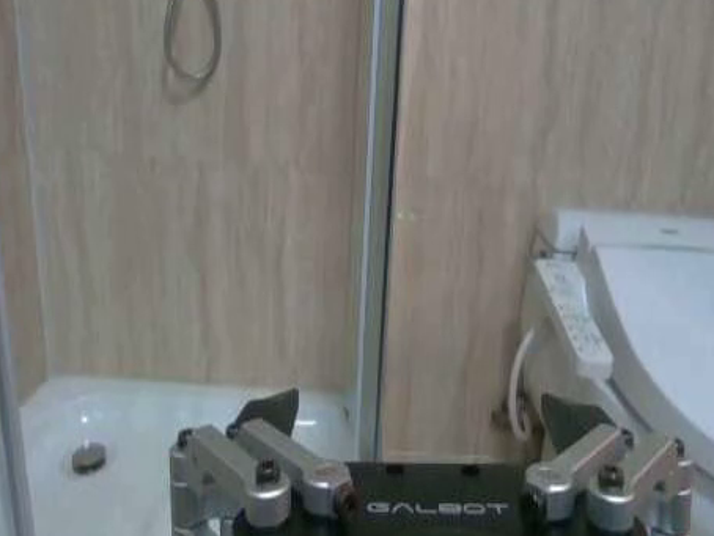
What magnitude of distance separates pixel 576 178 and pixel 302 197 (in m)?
0.72

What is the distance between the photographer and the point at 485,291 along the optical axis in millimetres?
1381

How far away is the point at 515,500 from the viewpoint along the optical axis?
0.491ft

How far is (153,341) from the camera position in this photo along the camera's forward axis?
1415 millimetres

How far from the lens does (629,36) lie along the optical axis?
4.032 feet

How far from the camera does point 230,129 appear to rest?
1.29 metres

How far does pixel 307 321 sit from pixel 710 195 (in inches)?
43.99

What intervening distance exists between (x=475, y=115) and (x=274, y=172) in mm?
520

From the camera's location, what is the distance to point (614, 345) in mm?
928

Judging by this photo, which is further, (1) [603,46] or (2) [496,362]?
(2) [496,362]

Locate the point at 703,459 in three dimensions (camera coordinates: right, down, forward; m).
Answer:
(0.521, 0.216, 0.741)

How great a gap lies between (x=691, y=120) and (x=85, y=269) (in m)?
1.60

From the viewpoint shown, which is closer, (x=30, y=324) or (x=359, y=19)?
(x=359, y=19)

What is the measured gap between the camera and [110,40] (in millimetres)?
1244

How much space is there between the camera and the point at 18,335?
1.32m

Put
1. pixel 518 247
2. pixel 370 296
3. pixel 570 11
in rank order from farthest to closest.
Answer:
1. pixel 518 247
2. pixel 570 11
3. pixel 370 296

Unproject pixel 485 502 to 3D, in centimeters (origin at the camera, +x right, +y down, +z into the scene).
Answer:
(3.8, 5.1, 15.0)

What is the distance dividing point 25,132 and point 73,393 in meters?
0.51

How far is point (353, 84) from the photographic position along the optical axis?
4.059 feet

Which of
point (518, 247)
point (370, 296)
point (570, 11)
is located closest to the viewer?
point (370, 296)

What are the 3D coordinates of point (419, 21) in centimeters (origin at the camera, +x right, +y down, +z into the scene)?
(15.2, -44.7, 121.0)

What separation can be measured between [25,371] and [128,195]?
41.3 centimetres
